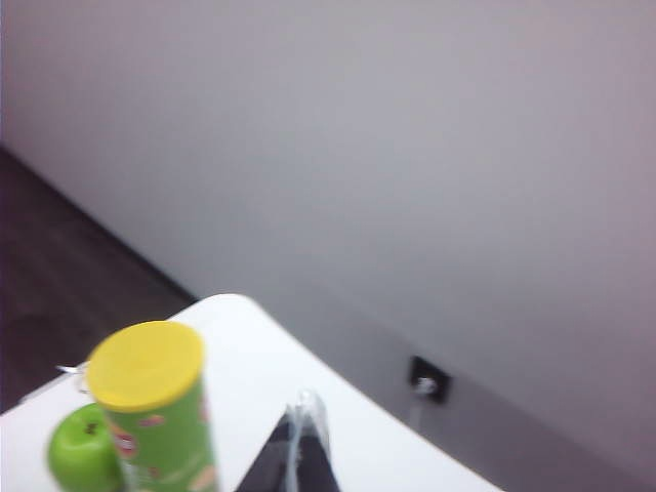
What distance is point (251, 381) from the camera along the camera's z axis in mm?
552

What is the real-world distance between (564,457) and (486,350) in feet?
0.71

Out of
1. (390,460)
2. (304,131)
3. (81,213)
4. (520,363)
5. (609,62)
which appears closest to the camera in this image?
(390,460)

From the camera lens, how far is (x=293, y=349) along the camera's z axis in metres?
0.60

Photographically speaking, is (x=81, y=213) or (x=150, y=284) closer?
(x=150, y=284)

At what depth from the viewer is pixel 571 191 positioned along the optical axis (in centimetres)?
62.7

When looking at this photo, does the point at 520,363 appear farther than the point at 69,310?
No

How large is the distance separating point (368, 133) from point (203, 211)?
70.3cm

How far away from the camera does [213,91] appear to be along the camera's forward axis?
1102 mm

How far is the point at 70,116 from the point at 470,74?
5.585 ft

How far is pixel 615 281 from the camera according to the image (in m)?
0.63

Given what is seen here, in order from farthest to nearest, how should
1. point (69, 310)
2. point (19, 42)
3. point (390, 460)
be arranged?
point (19, 42), point (69, 310), point (390, 460)

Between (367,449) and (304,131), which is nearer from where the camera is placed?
(367,449)

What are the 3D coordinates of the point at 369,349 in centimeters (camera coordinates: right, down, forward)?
(8.1, 23.7, 105.7)

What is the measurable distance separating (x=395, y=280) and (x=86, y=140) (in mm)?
1470

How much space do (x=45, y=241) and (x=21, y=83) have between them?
2.433 feet

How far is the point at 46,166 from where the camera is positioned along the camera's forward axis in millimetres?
2311

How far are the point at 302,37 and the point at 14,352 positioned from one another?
4.518 feet

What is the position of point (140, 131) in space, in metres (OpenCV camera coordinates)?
(-0.597, -0.349, 1.449)

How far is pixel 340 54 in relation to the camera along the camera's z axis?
2.638ft

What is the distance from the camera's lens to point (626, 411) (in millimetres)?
692

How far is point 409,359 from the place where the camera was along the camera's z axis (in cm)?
97.7

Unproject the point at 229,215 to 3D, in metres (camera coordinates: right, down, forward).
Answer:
(-0.286, -0.079, 1.271)
